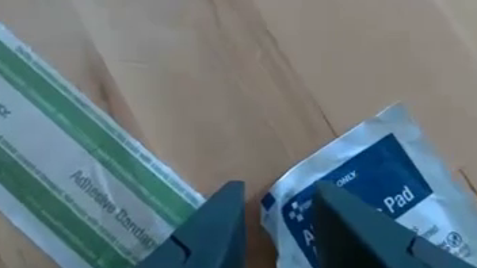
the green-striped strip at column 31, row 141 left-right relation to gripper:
left
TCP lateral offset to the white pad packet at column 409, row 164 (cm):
right: 3.4
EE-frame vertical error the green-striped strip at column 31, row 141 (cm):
up: 1.2
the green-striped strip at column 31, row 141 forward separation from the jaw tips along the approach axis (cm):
0.7
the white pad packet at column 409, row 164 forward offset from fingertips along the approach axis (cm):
1.1
